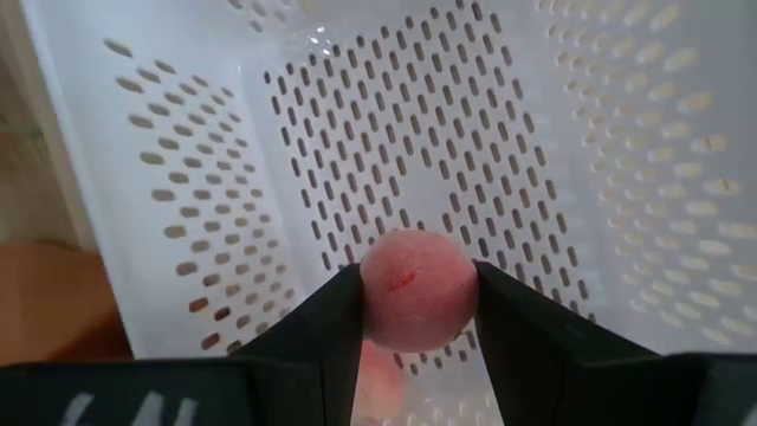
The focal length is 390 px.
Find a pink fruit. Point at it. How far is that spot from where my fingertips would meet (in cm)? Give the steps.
Where the fingertips would meet: pixel (423, 279), depth ≈ 10.9 cm
Pink fruit: pixel (419, 276), depth ≈ 9.3 cm
Forward = object depth - fingertip depth = 9.3 - 10.9 = -1.6 cm
Right of the fingertips ≈ -0.3 cm
Down from the fingertips ≈ -0.3 cm
Distance = √(forward² + right² + down²) = √((-1.6)² + (-0.3)² + (-0.3)²) = 1.7 cm
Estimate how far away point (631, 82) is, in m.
0.11
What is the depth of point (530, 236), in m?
0.16
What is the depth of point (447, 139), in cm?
16.0
